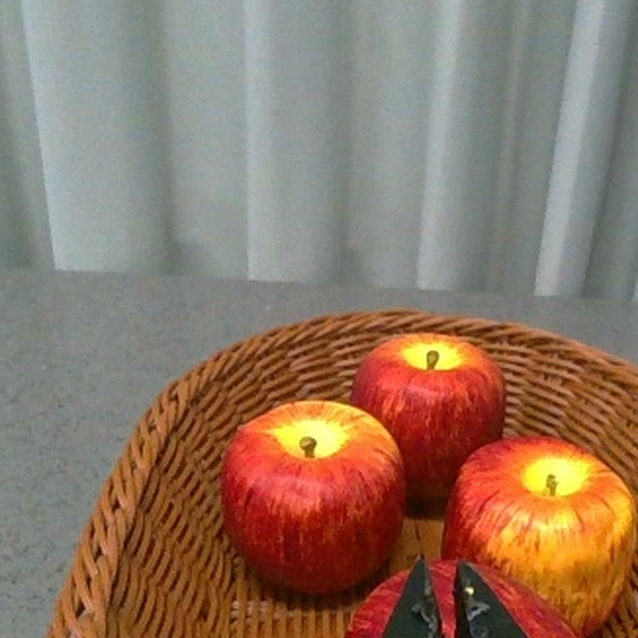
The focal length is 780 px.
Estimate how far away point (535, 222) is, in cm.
64.6
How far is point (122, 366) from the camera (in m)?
0.498
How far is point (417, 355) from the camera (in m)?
0.343
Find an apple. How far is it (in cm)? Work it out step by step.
Location: (310, 470)
Edge pixels: (313, 402), (313, 592)
Size in pixels = 592 − 402 = 190 px
Real size ≈ 7.2 cm
Depth = focal length × real size / size in pixels = 780 × 7.2 / 190 = 29.6 cm
